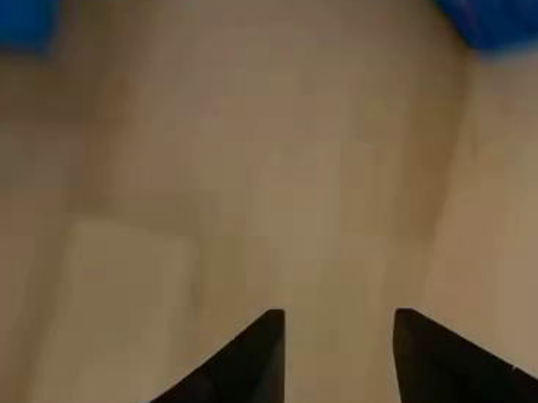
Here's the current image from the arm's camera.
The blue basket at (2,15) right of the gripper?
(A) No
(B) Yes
(A) No
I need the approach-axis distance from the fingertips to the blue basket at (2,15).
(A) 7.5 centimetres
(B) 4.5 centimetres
(A) 7.5 centimetres
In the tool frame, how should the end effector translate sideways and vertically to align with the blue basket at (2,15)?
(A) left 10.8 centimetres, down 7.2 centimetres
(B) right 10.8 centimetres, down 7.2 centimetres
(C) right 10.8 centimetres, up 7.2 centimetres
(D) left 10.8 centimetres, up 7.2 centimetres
(D) left 10.8 centimetres, up 7.2 centimetres
